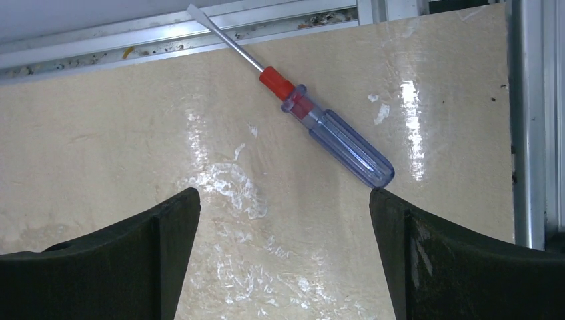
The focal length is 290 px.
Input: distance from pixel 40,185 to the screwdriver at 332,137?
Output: Approx. 22 centimeters
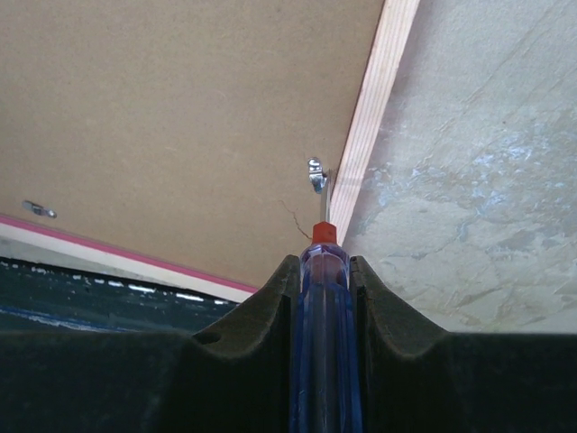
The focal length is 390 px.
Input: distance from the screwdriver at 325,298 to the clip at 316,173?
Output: Approx. 12 centimeters
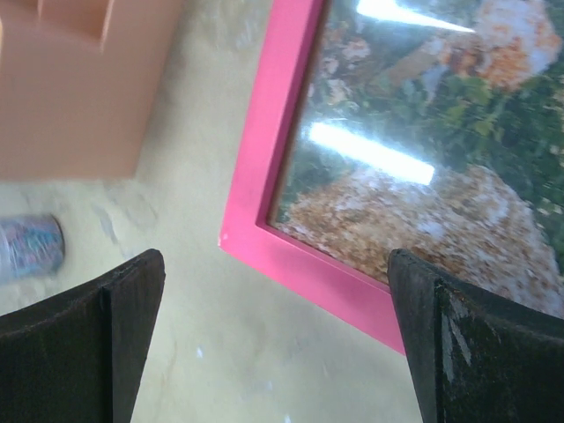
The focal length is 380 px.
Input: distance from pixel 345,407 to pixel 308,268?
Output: Approx. 7 centimeters
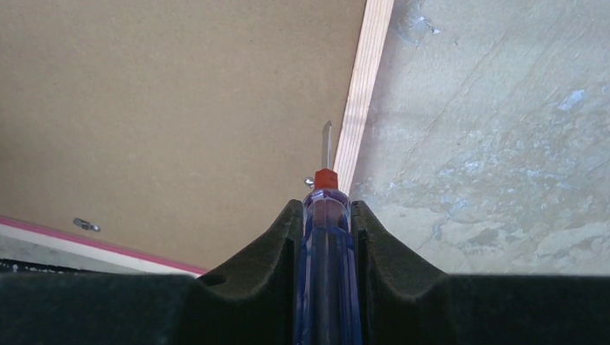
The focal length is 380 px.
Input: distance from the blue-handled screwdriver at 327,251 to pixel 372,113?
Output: Approx. 15 centimeters
